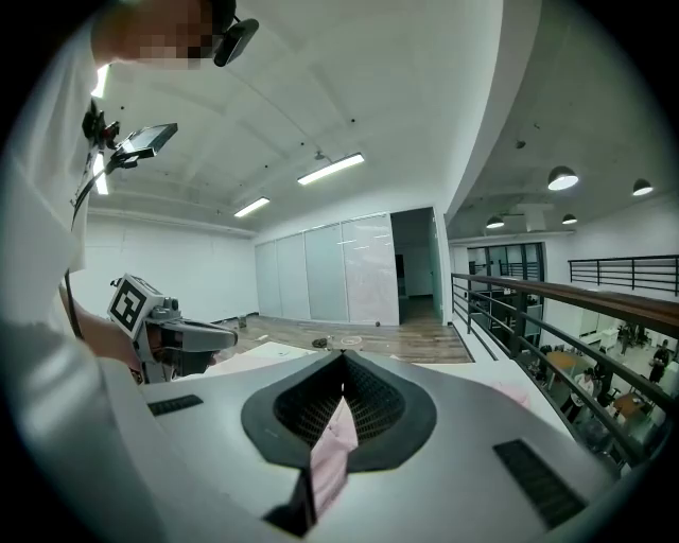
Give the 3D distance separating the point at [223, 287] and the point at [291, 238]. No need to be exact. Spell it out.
two hundred forty-three centimetres

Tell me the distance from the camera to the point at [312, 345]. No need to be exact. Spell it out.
two hundred fifty centimetres

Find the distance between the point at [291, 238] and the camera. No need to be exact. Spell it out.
four hundred eleven centimetres

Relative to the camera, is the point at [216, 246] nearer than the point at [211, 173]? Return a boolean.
false

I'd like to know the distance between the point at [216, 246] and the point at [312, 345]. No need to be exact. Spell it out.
three hundred eighty-nine centimetres

